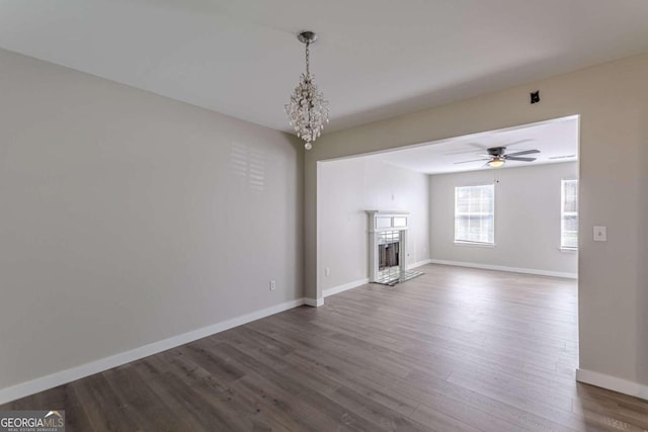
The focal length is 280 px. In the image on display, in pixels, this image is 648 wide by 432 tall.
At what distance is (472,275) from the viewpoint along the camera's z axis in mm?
6445

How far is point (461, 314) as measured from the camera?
13.0ft

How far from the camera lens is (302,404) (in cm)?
210

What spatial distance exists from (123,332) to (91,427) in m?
0.94

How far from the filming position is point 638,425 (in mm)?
1848

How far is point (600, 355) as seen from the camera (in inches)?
90.7

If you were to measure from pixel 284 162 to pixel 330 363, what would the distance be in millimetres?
2746

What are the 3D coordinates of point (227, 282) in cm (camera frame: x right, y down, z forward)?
(-120, 83, 351)

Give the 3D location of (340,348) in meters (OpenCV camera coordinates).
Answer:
(0.17, 1.39, 2.96)

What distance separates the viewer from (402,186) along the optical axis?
23.3ft

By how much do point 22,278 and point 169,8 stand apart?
2.29 m

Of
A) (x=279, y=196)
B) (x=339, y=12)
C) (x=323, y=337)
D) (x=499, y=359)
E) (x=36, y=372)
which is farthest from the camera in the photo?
(x=279, y=196)

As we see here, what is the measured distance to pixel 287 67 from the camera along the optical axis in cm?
233

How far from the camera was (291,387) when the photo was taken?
230cm

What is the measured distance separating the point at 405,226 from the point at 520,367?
4559mm

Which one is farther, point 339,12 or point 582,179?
point 582,179

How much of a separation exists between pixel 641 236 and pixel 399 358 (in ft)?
7.12

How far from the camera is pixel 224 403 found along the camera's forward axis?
213cm

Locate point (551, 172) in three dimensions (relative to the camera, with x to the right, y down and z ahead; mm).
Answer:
(5147, -986, 6410)

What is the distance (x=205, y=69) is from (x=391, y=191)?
5034mm

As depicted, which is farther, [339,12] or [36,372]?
[36,372]

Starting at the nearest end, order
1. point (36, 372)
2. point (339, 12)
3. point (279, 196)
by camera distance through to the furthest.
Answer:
point (339, 12) < point (36, 372) < point (279, 196)

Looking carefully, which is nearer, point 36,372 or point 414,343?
point 36,372
